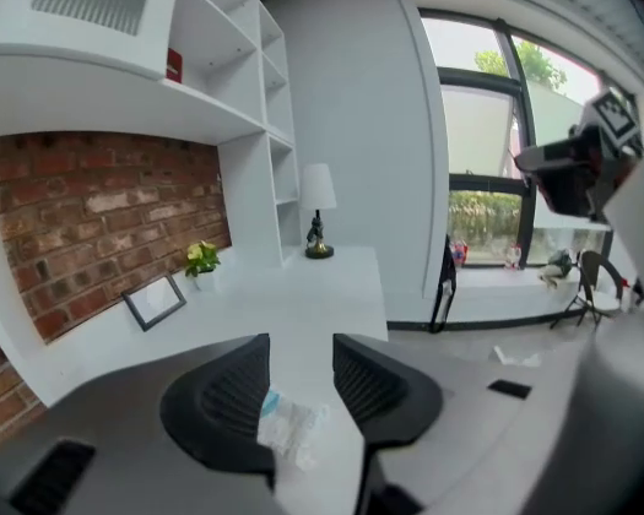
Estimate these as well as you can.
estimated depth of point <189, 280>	52.1 cm.
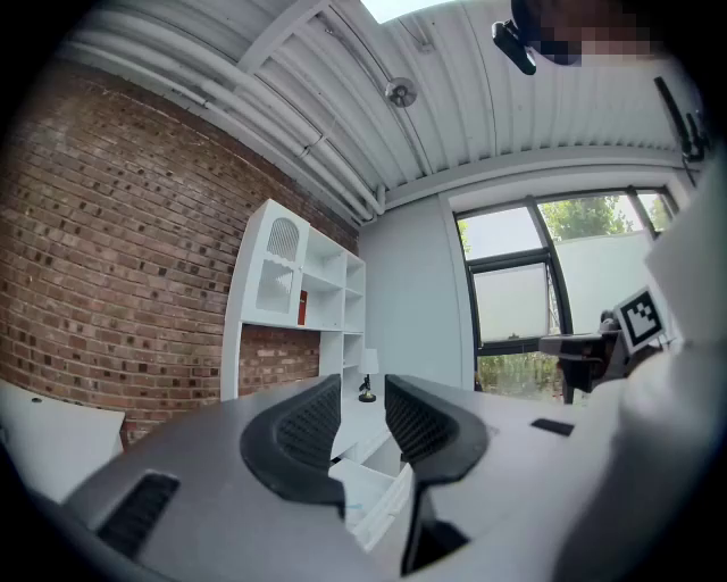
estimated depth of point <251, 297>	69.8 cm.
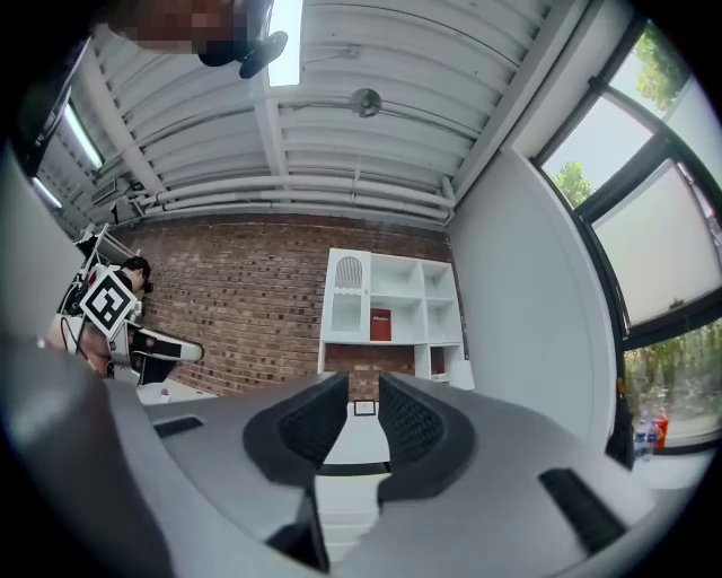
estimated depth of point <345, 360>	127.6 cm.
